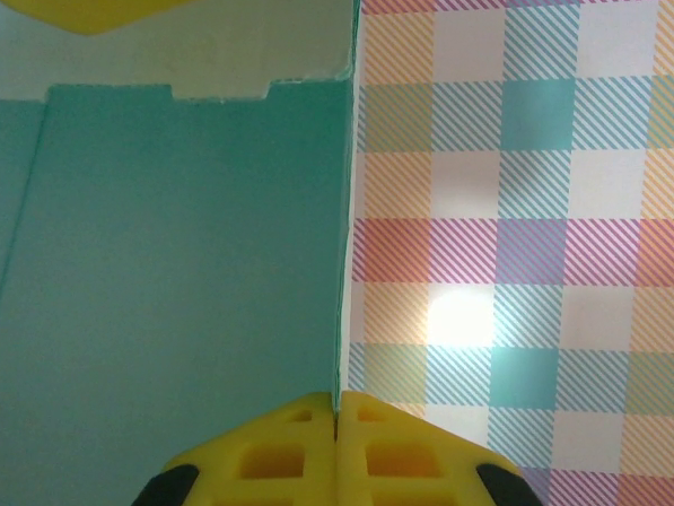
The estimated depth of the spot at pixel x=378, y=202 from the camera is sixty centimetres.
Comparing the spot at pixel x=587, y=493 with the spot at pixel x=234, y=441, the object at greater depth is the spot at pixel x=587, y=493.
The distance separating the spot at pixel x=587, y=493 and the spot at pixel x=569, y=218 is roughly thirty-nine centimetres.
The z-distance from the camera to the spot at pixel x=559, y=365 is sixty-one centimetres.
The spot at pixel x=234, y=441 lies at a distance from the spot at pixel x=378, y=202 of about fifty-four centimetres.
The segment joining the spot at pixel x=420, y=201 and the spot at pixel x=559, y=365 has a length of twenty-nine centimetres.
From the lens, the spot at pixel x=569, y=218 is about fifty-eight centimetres away.
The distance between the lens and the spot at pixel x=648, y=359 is fifty-nine centimetres.
